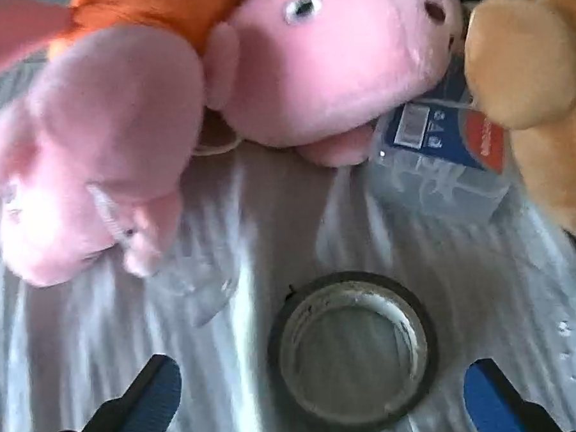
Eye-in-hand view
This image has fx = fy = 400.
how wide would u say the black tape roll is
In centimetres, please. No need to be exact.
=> 5 centimetres
